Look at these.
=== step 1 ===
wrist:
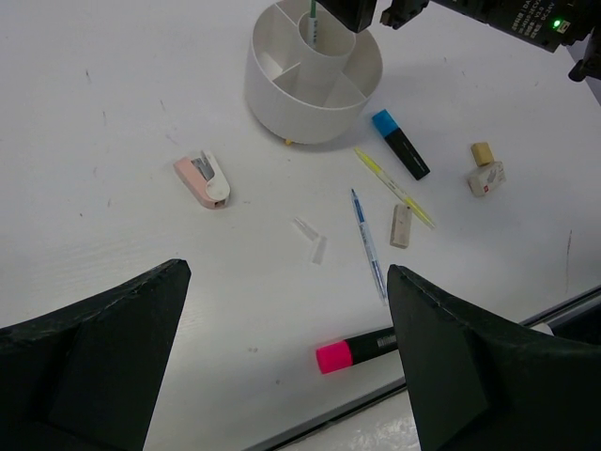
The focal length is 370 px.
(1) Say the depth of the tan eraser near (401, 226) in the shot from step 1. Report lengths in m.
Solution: Roughly 0.453m.
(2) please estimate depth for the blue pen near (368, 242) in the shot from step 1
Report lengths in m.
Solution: The blue pen near (368, 242) in the shot from step 1 sits about 0.441m away.
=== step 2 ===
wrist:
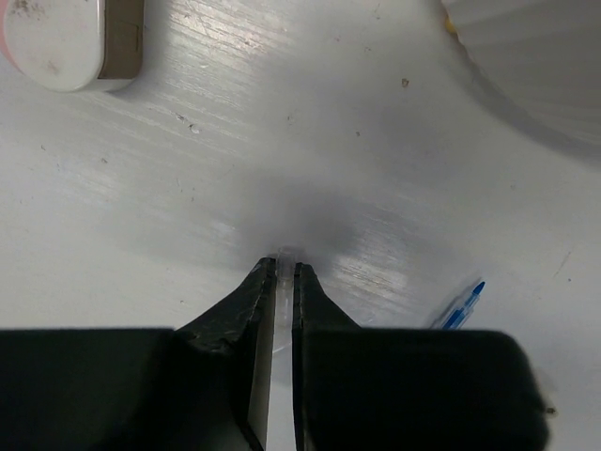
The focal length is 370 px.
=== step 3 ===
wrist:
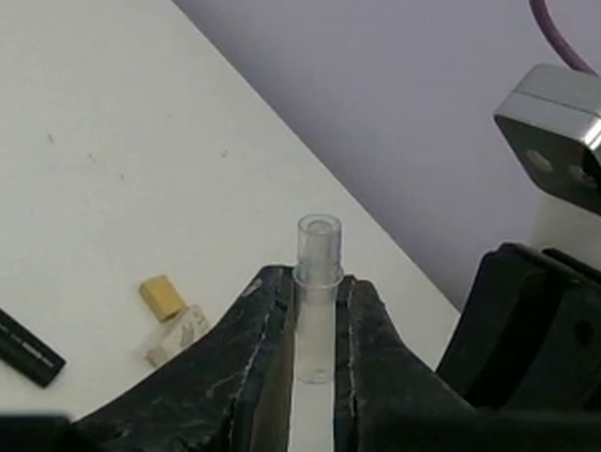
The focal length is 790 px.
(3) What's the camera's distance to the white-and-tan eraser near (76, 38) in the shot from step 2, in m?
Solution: That's 0.097m.
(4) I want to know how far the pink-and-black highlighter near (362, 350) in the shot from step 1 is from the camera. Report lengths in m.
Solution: Approximately 0.387m.
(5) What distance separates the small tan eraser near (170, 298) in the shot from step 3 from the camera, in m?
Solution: The camera is 0.602m from the small tan eraser near (170, 298) in the shot from step 3.
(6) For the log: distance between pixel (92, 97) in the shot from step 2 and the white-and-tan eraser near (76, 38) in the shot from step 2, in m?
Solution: It comes to 0.033m.
